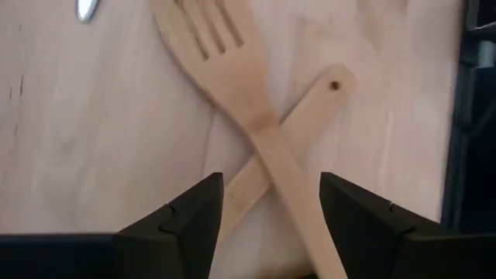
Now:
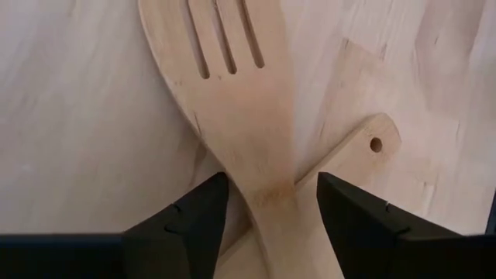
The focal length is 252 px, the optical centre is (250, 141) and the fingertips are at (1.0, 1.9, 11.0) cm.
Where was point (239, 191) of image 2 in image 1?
[240, 126]
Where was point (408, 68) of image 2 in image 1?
[354, 27]
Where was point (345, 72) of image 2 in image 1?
[304, 39]
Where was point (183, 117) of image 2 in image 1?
[196, 85]
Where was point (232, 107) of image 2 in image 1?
[227, 76]
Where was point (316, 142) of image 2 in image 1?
[292, 92]
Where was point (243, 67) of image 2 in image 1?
[230, 50]
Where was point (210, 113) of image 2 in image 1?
[212, 79]
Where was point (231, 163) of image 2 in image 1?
[231, 105]
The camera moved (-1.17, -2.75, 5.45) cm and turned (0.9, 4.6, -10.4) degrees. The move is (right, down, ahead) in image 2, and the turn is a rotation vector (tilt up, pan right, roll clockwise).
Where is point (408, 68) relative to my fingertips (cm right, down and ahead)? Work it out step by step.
In image 1: (354, 27)
Lens distortion: small
Corrected for the turn = (354, 27) rotated by (-0.9, -4.6, 10.4) degrees = (348, 53)
Parallax in x = 348 - 408 = -60 px
Pixels from centre = 348 - 250 = 98 px
Depth = (focal length * move right - pixels from centre * move ahead) / parallax = (252 * (-1.17) - 98 * 5.45) / (-60) = (-294.84 - 534.1) / (-60) = -828.94 / (-60) = 13.8 cm
Right of the camera: about 8.8 cm
Down from the camera: about -4.1 cm
Offset = (right, down, depth) - fingertips = (8.8, -4.1, 13.8) - (1.0, 1.9, 11.0) = (7.8, -6.0, 2.8) cm
Between the fingers? no
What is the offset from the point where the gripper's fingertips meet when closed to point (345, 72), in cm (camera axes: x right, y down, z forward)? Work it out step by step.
In image 1: (304, 39)
Lens distortion: small
Corrected for the turn = (304, 39) rotated by (-0.9, -4.6, 10.4) degrees = (300, 55)
Parallax in x = 300 - 345 = -45 px
Pixels from centre = 300 - 250 = 50 px
Depth = (focal length * move right - pixels from centre * move ahead) / parallax = (252 * (-1.17) - 50 * 5.45) / (-45) = (-294.84 - 272.5) / (-45) = -567.34 / (-45) = 12.6 cm
Right of the camera = (x - centre x) * depth / focal length = (345 - 250) * 12.6 / 252 = 4.8 cm
Down from the camera = (y - centre y) * depth / focal length = (72 - 141) * 12.6 / 252 = -3.4 cm
Offset = (right, down, depth) - fingertips = (4.8, -3.4, 12.6) - (1.0, 1.9, 11.0) = (3.8, -5.3, 1.6) cm
Between the fingers? no
